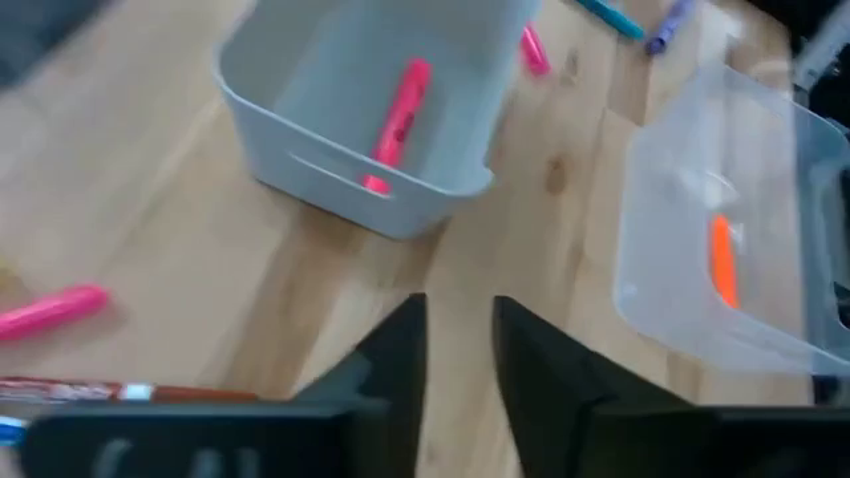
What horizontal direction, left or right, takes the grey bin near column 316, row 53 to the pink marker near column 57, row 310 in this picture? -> left
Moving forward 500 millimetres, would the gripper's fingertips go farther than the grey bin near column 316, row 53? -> yes
